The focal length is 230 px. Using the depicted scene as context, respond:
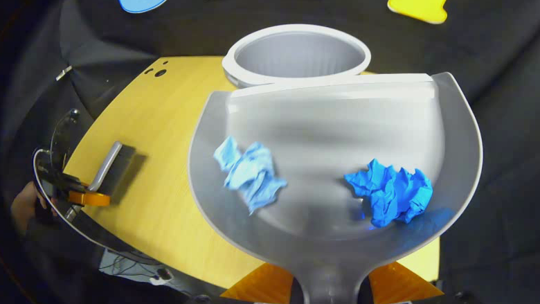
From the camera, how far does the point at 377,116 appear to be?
14.9 centimetres

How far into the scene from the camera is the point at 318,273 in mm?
96

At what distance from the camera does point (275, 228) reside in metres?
0.148

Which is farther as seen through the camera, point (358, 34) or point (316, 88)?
point (358, 34)

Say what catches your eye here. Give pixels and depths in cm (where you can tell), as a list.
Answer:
- dark blue paper ball (390,192): 12.6 cm
- table (158,209)
- light blue paper ball (249,173): 16.8 cm
- garbage bin (296,53)
- dustpan (335,126): 16.1 cm

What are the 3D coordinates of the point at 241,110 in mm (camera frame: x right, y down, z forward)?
(-26, -41, 191)

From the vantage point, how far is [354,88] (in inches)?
6.16

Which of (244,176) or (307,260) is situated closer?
(307,260)

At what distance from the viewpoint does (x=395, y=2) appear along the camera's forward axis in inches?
12.41

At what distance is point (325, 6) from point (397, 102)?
418 mm

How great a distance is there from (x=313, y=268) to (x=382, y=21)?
545 millimetres

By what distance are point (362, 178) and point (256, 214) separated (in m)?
0.082

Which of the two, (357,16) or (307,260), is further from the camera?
(357,16)

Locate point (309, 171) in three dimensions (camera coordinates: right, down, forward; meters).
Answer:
(0.029, 0.016, 0.161)

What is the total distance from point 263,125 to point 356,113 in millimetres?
76

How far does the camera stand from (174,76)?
0.654 m

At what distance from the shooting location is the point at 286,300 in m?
0.078

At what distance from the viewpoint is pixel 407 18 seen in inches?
13.48
